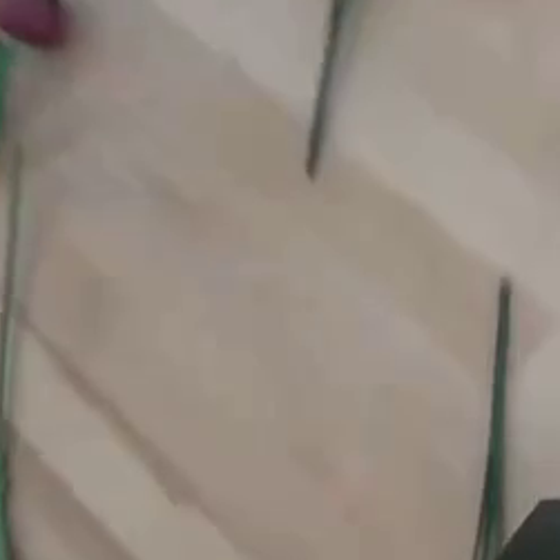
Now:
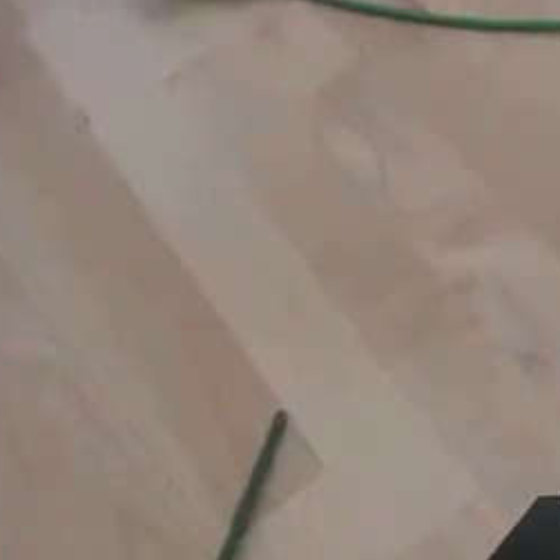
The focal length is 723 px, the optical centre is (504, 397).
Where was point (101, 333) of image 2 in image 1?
[316, 247]
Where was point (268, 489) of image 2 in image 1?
[512, 347]
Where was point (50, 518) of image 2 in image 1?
[328, 411]
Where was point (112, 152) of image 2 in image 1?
[266, 82]
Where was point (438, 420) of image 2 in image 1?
out of view
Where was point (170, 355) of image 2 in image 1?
[386, 253]
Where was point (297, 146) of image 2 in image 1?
[440, 38]
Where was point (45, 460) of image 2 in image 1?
[306, 365]
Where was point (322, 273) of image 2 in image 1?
[501, 151]
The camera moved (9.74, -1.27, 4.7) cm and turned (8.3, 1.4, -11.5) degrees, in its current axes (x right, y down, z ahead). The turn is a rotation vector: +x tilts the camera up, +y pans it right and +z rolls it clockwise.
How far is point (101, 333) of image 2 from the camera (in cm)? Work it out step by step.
In image 1: (316, 247)
Lens distortion: small
With the camera's turn undone = (316, 247) rotated by (-8.3, -1.4, 11.5) degrees = (324, 317)
Parallax in x = 324 - 101 = 223 px
Pixels from centre = 324 - 504 = -180 px
Depth = (focal length * move right - pixels from centre * move ahead) / parallax = (723 * 9.74 - (-180) * 4.7) / 223 = (7042.02 - (-846)) / 223 = 7888.02 / 223 = 35.4 cm
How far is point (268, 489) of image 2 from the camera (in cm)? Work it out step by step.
In image 1: (512, 347)
Lens distortion: small
With the camera's turn undone = (512, 347) rotated by (-8.3, -1.4, 11.5) degrees = (494, 452)
Parallax in x = 494 - 268 = 226 px
Pixels from centre = 494 - 504 = -10 px
Depth = (focal length * move right - pixels from centre * move ahead) / parallax = (723 * 9.74 - (-10) * 4.7) / 226 = (7042.02 - (-47)) / 226 = 7089.02 / 226 = 31.4 cm
